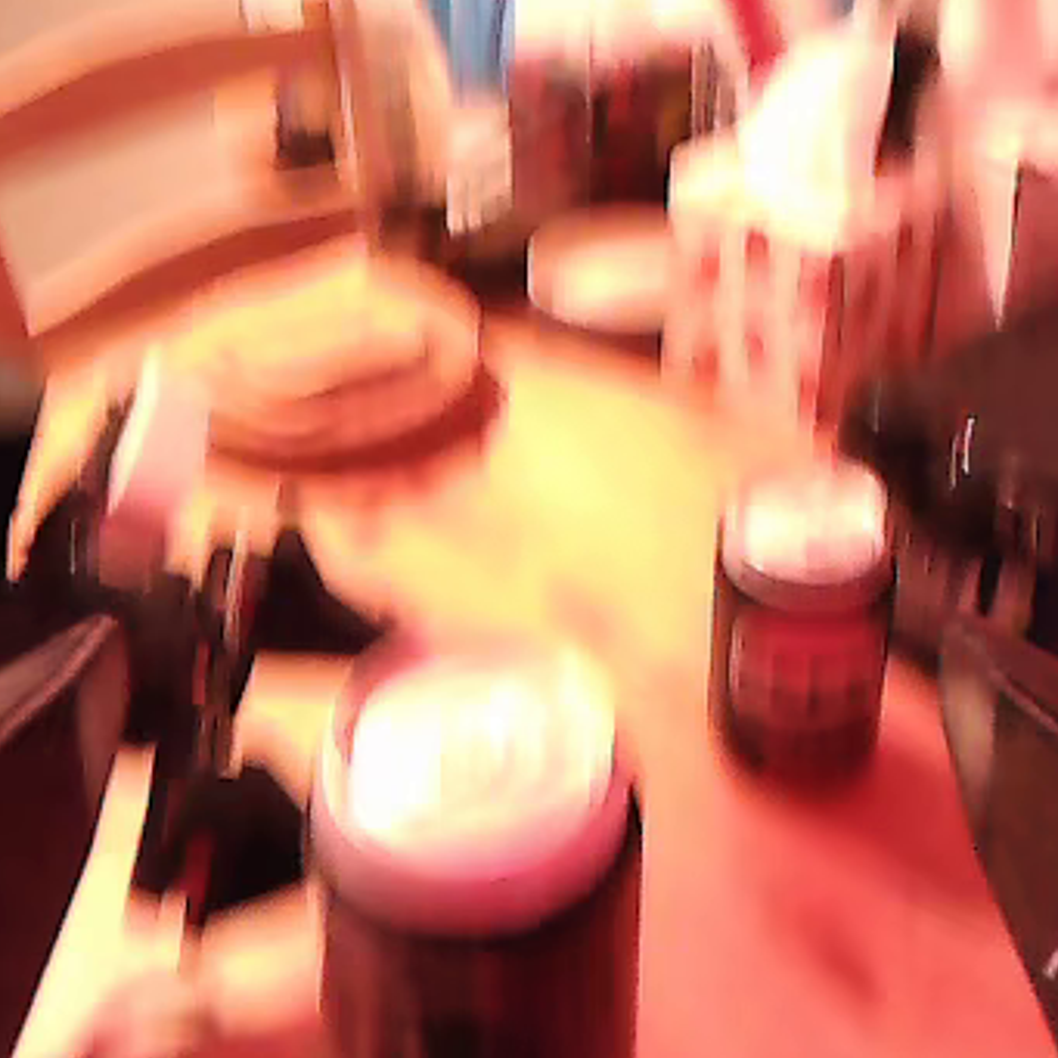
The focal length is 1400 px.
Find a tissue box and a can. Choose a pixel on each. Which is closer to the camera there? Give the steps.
Tissue box: at (795, 293), depth ≈ 71.4 cm
Can: at (473, 805), depth ≈ 25.0 cm
Comparison: 25.0 < 71.4
Answer: can
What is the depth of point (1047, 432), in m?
0.536
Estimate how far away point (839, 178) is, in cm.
72.4
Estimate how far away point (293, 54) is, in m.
0.941
